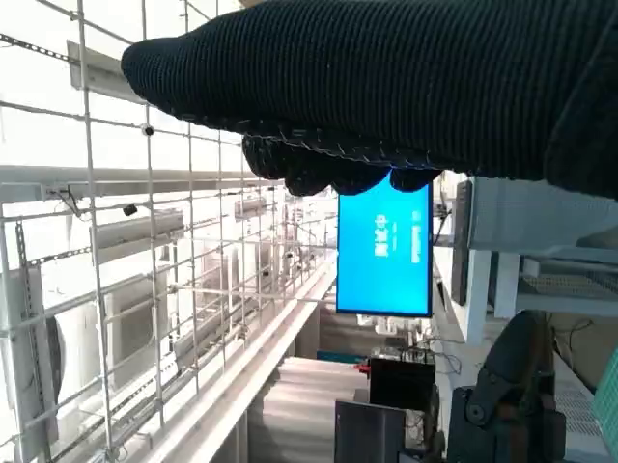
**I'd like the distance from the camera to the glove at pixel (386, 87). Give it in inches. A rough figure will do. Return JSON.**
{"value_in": 2}

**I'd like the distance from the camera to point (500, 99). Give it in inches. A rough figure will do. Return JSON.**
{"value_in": 2}

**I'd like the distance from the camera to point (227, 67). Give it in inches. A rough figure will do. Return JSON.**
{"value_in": 3}

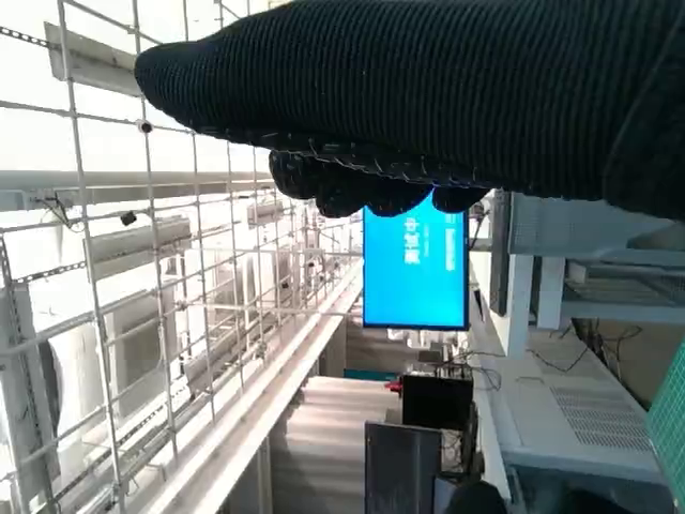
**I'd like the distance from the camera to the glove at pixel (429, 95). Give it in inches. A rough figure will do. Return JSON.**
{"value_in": 2}

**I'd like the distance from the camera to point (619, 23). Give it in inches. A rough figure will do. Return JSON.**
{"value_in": 2}

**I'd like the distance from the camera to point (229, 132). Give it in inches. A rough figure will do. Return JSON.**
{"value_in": 3}

